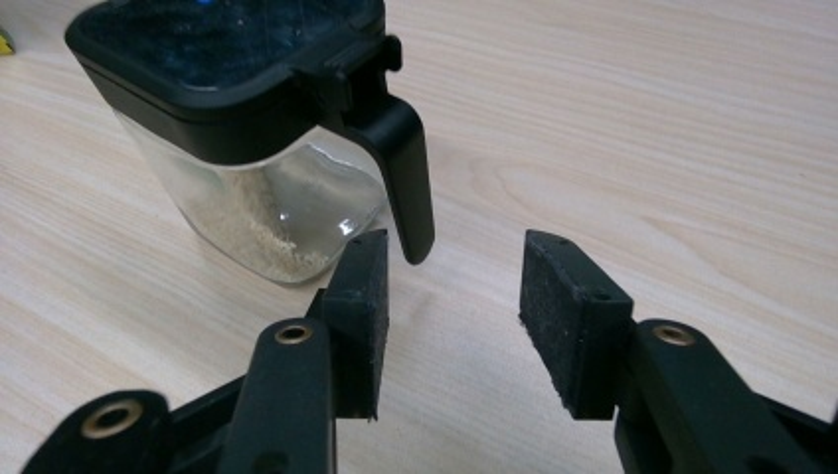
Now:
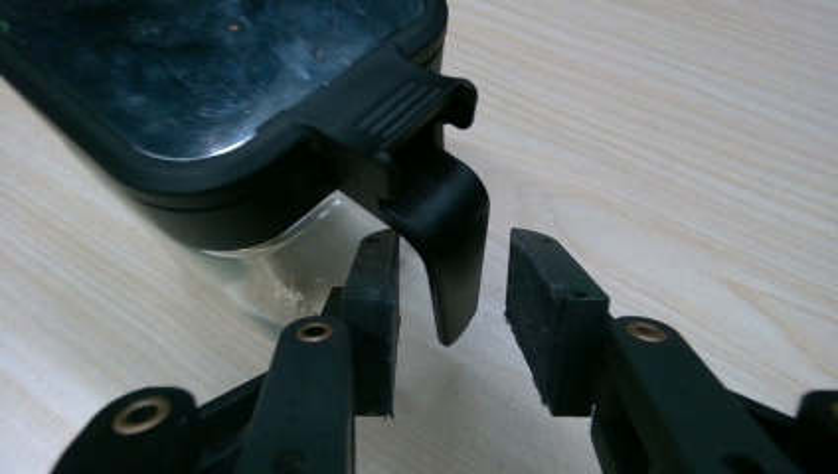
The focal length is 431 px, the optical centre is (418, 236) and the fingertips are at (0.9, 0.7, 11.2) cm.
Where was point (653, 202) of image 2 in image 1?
[583, 165]
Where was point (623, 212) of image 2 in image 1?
[559, 174]
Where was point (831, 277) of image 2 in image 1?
[730, 209]
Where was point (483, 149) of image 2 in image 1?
[440, 137]
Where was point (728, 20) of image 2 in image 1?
[639, 31]
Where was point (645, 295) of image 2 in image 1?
[580, 233]
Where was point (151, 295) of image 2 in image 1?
[173, 262]
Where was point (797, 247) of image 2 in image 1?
[703, 190]
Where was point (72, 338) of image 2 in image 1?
[110, 298]
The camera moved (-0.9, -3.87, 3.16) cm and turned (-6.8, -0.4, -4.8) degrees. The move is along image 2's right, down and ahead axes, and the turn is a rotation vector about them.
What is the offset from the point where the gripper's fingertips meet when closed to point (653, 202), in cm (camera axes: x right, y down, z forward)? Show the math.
In image 1: (583, 165)
Lens distortion: small
Without the rotation = (583, 165) rotated by (6.8, 0.4, 4.8) degrees = (598, 126)
Shift in y = 126 - 202 = -76 px
Pixels from centre = 126 - 236 = -110 px
Depth = (focal length * move down - pixels from centre * move ahead) / shift = (431 * (-3.87) - (-110) * 3.16) / (-76) = (-1667.97 - (-347.6)) / (-76) = -1320.37 / (-76) = 17.4 cm
Right of the camera = (x - centre x) * depth / focal length = (653 - 418) * 17.4 / 431 = 9.5 cm
Down from the camera = (y - centre y) * depth / focal length = (202 - 236) * 17.4 / 431 = -1.4 cm
Offset = (right, down, depth) - fingertips = (9.5, -1.4, 17.4) - (0.9, 0.7, 11.2) = (8.6, -2.1, 6.2) cm
Would the fingertips close on that exact spot? no
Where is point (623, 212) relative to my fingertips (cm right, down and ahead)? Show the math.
In image 1: (559, 174)
Lens distortion: small
Without the rotation = (559, 174) rotated by (6.8, 0.4, 4.8) degrees = (573, 133)
Shift in y = 133 - 212 = -79 px
Pixels from centre = 133 - 236 = -103 px
Depth = (focal length * move down - pixels from centre * move ahead) / shift = (431 * (-3.87) - (-103) * 3.16) / (-79) = (-1667.97 - (-325.48)) / (-79) = -1342.49 / (-79) = 17.0 cm
Right of the camera = (x - centre x) * depth / focal length = (623 - 418) * 17.0 / 431 = 8.1 cm
Down from the camera = (y - centre y) * depth / focal length = (212 - 236) * 17.0 / 431 = -0.9 cm
Offset = (right, down, depth) - fingertips = (8.1, -0.9, 17.0) - (0.9, 0.7, 11.2) = (7.2, -1.6, 5.8) cm
Would the fingertips close on that exact spot? no
